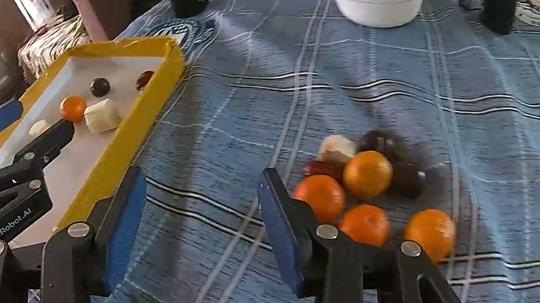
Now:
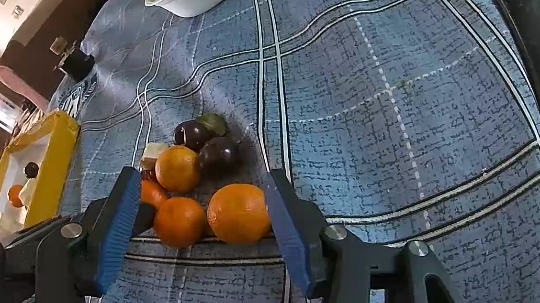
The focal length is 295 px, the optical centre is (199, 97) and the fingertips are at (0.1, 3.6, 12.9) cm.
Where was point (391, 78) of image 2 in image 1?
[528, 172]
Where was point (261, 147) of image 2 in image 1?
[450, 185]
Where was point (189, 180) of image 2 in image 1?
[380, 190]
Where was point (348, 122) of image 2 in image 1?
[498, 190]
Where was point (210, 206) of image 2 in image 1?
[413, 223]
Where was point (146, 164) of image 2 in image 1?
[328, 156]
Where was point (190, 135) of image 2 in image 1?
[384, 146]
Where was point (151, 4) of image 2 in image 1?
out of view
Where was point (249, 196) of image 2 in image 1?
[448, 224]
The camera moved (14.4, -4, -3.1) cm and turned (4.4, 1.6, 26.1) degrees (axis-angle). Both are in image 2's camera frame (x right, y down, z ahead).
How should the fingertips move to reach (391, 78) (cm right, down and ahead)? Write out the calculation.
Match in image 1: (528, 172)
Lens distortion: too large to triangulate
Depth by eye ≈ 14.9 cm
Right of the camera ≈ 11.5 cm
Down from the camera ≈ -1.2 cm
Offset = (right, down, depth) - fingertips = (11.5, -1.2, 14.9) - (0.1, 3.6, 12.9) = (11.4, -4.8, 2.0) cm
Between the fingers? no
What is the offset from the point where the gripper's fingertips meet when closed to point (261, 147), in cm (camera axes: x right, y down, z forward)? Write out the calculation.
Match in image 1: (450, 185)
Lens distortion: too large to triangulate
Depth by eye ≈ 17.6 cm
Right of the camera = (x - centre x) × depth / focal length = (261 - 199) × 17.6 / 295 = 3.7 cm
Down from the camera = (y - centre y) × depth / focal length = (147 - 97) × 17.6 / 295 = 3.0 cm
Offset = (right, down, depth) - fingertips = (3.7, 3.0, 17.6) - (0.1, 3.6, 12.9) = (3.6, -0.6, 4.7) cm
Between the fingers? no
